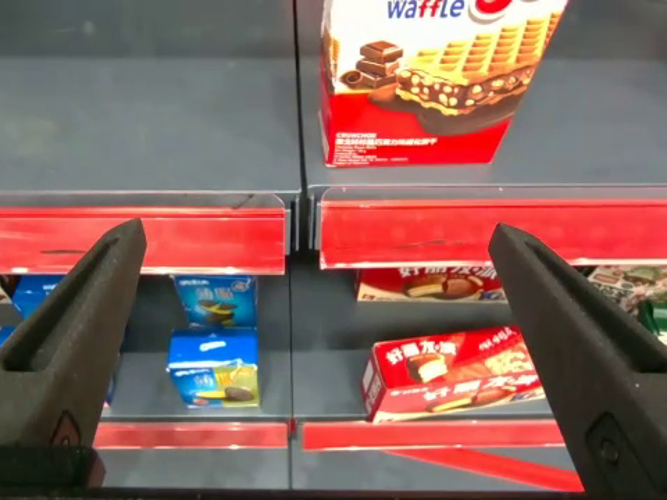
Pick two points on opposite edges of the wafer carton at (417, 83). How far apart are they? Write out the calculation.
Real size ≈ 9.8 cm
Edges: (323, 83), (530, 83)
Apparent size = 530 - 323 = 207 px
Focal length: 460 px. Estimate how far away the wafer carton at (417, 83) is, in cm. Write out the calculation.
Depth = focal length × real size / apparent size = 460 × 9.8 / 207 = 21.8 cm
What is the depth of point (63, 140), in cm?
27.1
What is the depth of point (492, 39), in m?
0.20
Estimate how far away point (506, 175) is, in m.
0.25
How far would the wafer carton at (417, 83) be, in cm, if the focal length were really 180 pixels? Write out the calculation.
Depth = focal length × real size / apparent size = 180 × 9.8 / 207 = 8.5 cm
